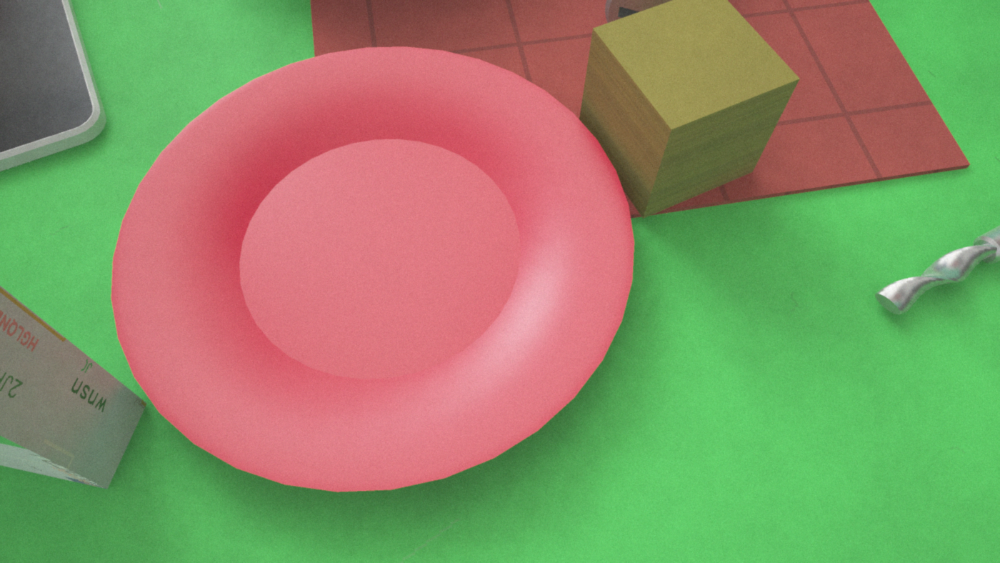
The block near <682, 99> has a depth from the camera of 22.3 cm.
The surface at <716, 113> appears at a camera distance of 22.2 cm.
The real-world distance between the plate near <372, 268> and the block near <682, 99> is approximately 11.4 cm.
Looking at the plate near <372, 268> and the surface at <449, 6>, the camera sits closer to the plate near <372, 268>.
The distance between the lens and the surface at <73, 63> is 28.6 cm.
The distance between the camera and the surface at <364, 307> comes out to 23.6 cm.
